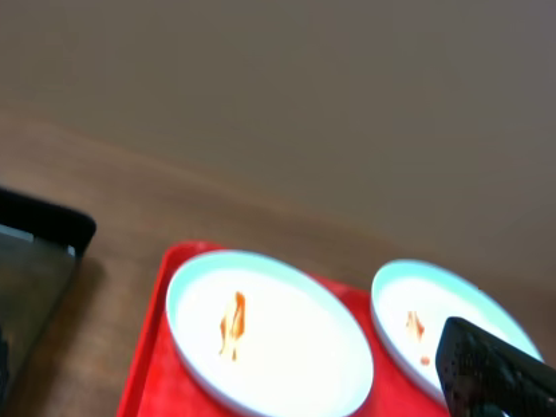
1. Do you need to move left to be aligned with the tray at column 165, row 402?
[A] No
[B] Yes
[B]
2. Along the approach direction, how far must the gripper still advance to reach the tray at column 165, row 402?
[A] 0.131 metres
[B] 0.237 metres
[A]
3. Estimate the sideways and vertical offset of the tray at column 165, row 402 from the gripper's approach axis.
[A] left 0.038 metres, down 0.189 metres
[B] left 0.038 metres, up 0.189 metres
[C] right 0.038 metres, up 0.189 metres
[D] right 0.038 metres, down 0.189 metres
[A]
